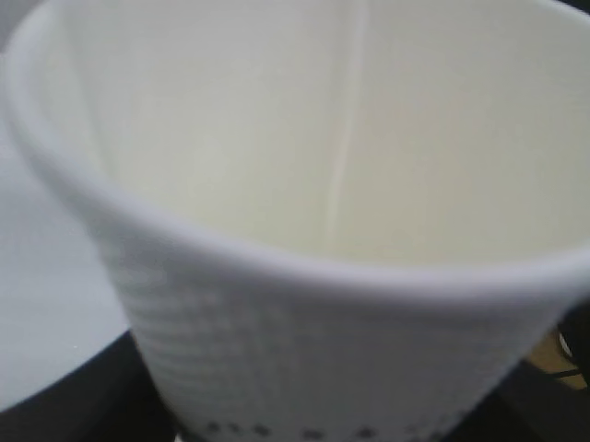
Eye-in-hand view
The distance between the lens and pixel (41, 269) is 0.258 meters.
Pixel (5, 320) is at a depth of 0.226 meters.
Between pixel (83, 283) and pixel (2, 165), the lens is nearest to pixel (83, 283).
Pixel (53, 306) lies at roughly 0.239 meters from the camera.
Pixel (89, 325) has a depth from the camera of 0.231 meters.
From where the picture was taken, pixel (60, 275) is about 0.256 meters away.
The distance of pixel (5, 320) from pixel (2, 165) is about 0.154 meters.
